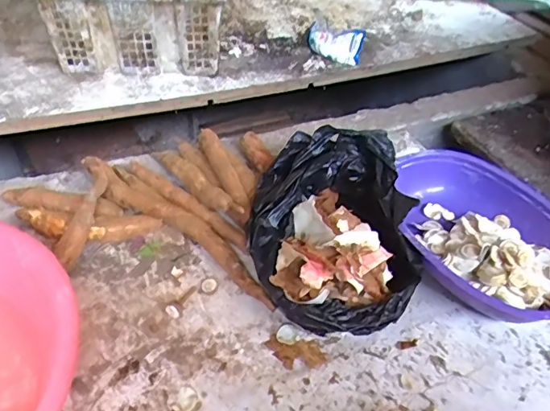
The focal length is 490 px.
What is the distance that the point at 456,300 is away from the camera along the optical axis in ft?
2.014

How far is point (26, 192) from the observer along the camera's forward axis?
70.9 cm

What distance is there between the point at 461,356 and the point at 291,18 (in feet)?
2.926

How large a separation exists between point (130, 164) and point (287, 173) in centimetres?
26.6

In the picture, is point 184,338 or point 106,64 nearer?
point 184,338

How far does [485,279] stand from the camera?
585 millimetres

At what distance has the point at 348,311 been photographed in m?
0.557

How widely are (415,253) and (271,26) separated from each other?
2.421ft

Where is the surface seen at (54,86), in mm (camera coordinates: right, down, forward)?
(-407, -220, 895)

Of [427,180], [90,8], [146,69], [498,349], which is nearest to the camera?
[498,349]

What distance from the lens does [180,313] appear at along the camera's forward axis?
0.604 m

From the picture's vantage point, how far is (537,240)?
0.660m

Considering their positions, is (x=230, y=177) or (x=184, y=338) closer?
(x=184, y=338)

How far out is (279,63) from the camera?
1019 millimetres

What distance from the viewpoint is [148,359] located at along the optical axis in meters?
0.560

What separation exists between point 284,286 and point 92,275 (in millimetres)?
263

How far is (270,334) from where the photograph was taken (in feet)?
1.926

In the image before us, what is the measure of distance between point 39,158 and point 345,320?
1.328 meters

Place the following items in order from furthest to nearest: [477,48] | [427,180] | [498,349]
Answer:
[477,48] → [427,180] → [498,349]

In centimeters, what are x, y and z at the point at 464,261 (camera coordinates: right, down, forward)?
(24.0, 7.2, 61.6)

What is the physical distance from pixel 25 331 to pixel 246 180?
1.143ft

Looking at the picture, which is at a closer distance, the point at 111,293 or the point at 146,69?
the point at 111,293

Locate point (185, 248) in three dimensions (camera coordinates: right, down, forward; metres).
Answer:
(-0.127, 0.061, 0.688)
